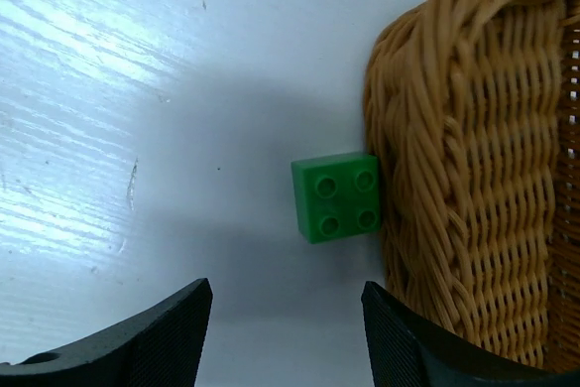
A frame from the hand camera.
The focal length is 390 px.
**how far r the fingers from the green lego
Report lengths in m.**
0.043 m

